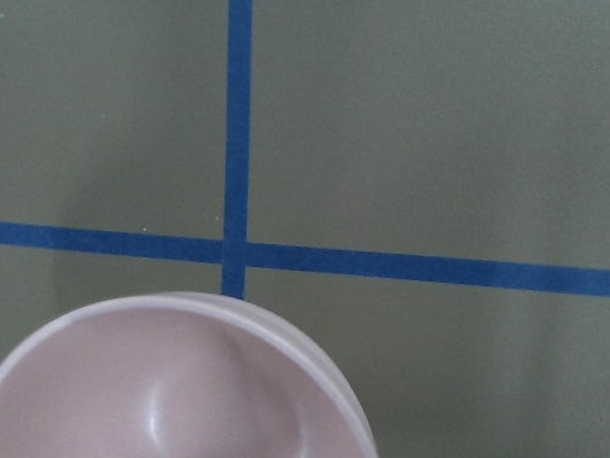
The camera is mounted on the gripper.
What is the distance between the camera and pixel x=222, y=1 (cm)? -> approximately 22.3 centimetres
Give me the depth of pixel x=263, y=440. Report lengths in cm. -> approximately 21.1 centimetres
distance camera pixel x=596, y=148
Report lengths in cm. -> approximately 19.8 centimetres
What's the distance from my viewpoint to pixel x=360, y=21 (cm)? -> approximately 21.2 centimetres
i need the depth for pixel x=465, y=90
Report lengths in cm. -> approximately 20.6 centimetres
Pixel x=48, y=38 from pixel x=222, y=1, distance (cm)? -> approximately 7.9 centimetres
What's the as-the-crow-flies distance from pixel x=17, y=4 to pixel x=263, y=440 (cm)? -> approximately 20.9 centimetres
